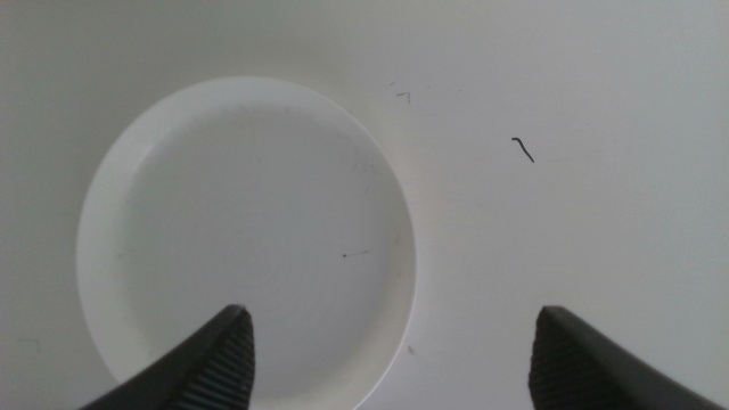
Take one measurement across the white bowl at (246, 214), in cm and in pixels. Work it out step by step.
Real size ≈ 18.8 cm
Edge pixels: (84, 207), (414, 274)
Size in pixels = √((414 − 84)² + (274 − 207)²) = 337 px
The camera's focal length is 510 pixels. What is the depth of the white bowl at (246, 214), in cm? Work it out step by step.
Distance from the camera = focal length × real size / size in pixels = 510 × 18.8 / 337 = 28.5 cm
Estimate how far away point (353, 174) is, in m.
0.269
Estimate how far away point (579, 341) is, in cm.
9.7
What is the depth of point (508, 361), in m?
0.254
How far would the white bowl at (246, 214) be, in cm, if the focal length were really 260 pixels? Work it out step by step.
Distance from the camera = focal length × real size / size in pixels = 260 × 18.8 / 337 = 14.5 cm
